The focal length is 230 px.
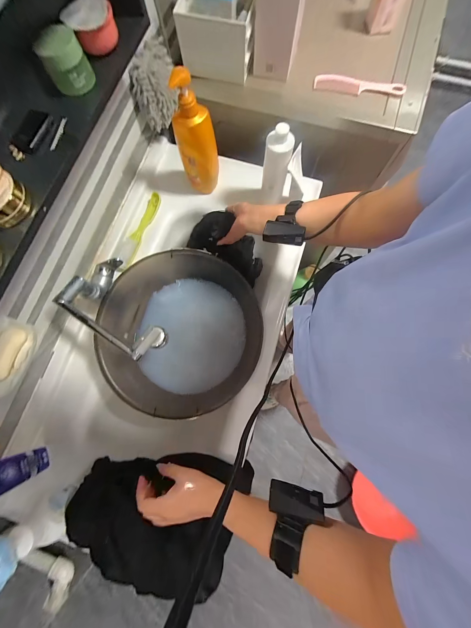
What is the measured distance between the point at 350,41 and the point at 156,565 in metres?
1.286

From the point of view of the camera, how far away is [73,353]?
1.883ft

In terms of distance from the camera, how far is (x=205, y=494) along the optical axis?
35.0 centimetres

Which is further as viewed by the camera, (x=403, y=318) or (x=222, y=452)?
(x=222, y=452)

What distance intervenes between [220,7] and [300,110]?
0.248 metres

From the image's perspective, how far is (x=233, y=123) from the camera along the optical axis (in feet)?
2.137

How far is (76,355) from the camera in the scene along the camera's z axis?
57.7cm

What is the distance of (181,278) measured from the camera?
0.649 meters

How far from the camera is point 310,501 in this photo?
11.81 inches

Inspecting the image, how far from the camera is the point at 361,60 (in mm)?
664

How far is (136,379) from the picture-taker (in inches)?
22.06

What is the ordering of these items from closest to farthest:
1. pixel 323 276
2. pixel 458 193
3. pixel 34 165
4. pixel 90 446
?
pixel 458 193, pixel 34 165, pixel 323 276, pixel 90 446

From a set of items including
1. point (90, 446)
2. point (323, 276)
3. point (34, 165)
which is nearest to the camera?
point (34, 165)

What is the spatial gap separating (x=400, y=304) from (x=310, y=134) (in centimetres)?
60.3

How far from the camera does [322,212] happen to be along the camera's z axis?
0.406 m

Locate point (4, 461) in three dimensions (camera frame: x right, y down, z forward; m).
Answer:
(-0.429, 0.274, 0.433)

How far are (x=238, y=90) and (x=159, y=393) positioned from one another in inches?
30.79

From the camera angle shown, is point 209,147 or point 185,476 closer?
point 185,476

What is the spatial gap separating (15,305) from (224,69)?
69.9cm

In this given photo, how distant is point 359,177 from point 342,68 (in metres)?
0.315

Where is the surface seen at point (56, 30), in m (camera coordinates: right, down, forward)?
(-0.254, -0.403, 0.332)

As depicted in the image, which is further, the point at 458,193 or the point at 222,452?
the point at 222,452

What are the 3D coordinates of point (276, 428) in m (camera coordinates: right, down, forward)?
(0.229, 0.641, 1.309)
